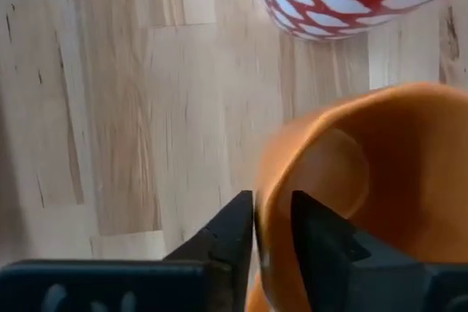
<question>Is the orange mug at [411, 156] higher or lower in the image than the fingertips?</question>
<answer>higher</answer>
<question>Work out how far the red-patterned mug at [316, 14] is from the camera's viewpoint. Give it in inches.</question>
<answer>4.0</answer>
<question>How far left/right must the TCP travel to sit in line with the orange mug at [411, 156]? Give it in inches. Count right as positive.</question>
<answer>2.5</answer>
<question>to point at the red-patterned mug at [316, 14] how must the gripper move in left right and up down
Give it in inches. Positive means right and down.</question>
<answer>[0.5, -2.6]</answer>
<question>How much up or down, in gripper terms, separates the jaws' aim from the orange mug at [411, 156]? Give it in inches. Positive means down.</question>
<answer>-0.4</answer>
